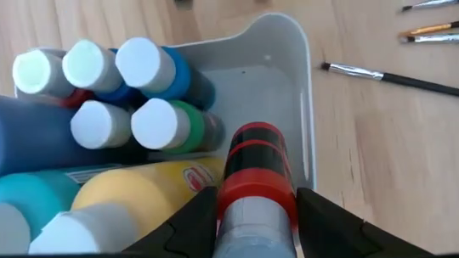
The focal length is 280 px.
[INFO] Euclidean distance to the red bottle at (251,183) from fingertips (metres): 0.017
